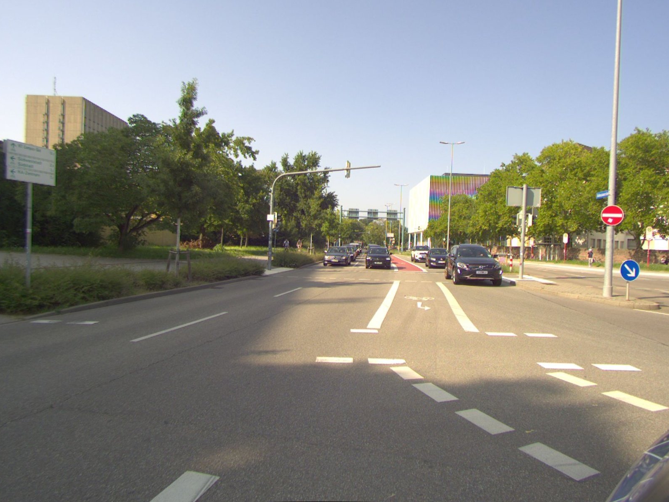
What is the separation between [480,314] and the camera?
939 centimetres

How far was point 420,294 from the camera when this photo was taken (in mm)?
13292

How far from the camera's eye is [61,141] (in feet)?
65.2

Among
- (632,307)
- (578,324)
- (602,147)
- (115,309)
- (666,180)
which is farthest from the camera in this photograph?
(602,147)

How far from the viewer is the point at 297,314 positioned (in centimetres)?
889

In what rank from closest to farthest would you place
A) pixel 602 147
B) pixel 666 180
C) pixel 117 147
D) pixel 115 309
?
pixel 115 309, pixel 117 147, pixel 666 180, pixel 602 147

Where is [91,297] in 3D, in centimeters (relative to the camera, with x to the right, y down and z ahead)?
(-573, 106, 967)

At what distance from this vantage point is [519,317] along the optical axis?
360 inches

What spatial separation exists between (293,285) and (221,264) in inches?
141

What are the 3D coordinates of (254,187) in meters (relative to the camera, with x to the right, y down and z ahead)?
(-7.28, -5.52, 37.49)

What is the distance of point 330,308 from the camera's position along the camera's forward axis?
9.86 meters

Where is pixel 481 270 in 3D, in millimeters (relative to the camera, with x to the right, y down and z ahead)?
(5882, 771, 16813)

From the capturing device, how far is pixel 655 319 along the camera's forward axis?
8918mm

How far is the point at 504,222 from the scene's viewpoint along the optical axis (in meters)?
69.8

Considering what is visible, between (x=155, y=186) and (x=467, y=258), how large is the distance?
12215 mm

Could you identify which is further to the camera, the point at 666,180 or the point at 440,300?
the point at 666,180

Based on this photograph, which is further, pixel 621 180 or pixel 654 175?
pixel 621 180

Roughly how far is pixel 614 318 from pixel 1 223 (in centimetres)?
3090

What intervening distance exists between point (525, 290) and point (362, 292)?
6217mm

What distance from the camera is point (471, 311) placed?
9.80 m

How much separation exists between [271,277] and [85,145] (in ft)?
37.3

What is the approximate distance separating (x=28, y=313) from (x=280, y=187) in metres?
71.4

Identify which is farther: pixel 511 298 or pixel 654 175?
pixel 654 175
